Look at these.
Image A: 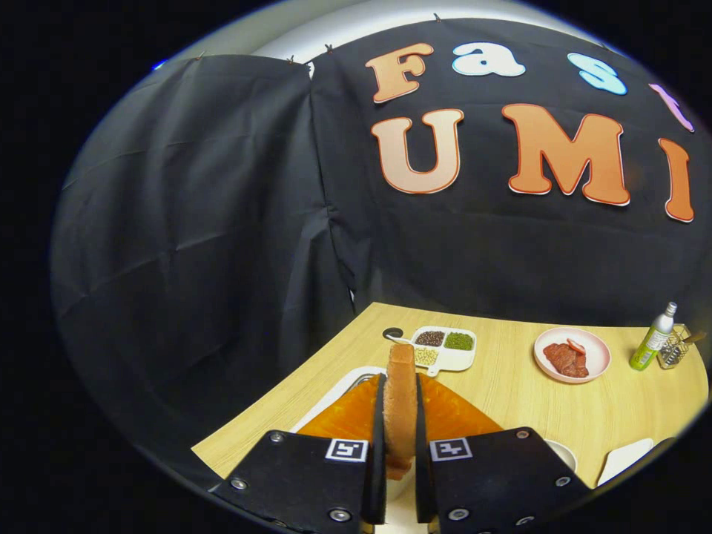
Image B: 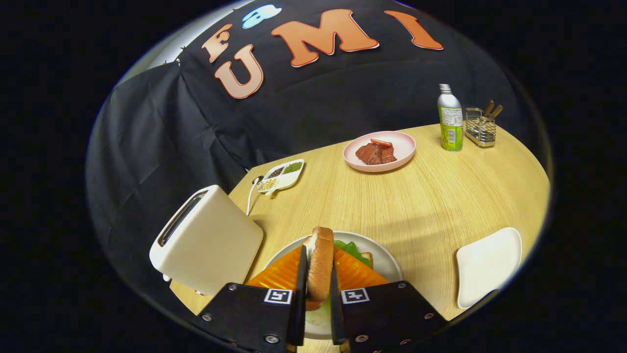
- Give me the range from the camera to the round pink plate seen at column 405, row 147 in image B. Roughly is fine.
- The range from the camera to the round pink plate seen at column 405, row 147 in image B is 16 in.
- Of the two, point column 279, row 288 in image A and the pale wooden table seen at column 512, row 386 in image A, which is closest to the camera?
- Weighing point column 279, row 288 in image A against the pale wooden table seen at column 512, row 386 in image A for camera distance, the nearer is the pale wooden table seen at column 512, row 386 in image A.
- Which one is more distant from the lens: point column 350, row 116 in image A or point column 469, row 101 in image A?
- Comparing point column 350, row 116 in image A with point column 469, row 101 in image A, the object at greater depth is point column 350, row 116 in image A.
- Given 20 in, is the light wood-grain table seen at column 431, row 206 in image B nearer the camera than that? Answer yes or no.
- yes
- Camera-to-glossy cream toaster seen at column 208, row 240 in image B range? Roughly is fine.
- The estimated depth of the glossy cream toaster seen at column 208, row 240 in image B from the camera is 7 in.
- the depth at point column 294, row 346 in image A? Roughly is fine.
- Point column 294, row 346 in image A lies at roughly 35 in from the camera.
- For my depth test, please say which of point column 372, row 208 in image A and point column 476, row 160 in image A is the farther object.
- Of point column 372, row 208 in image A and point column 476, row 160 in image A, the more remote from the camera is point column 372, row 208 in image A.
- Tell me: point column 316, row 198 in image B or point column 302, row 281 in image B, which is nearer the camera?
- Of point column 316, row 198 in image B and point column 302, row 281 in image B, the lower depth value goes to point column 302, row 281 in image B.
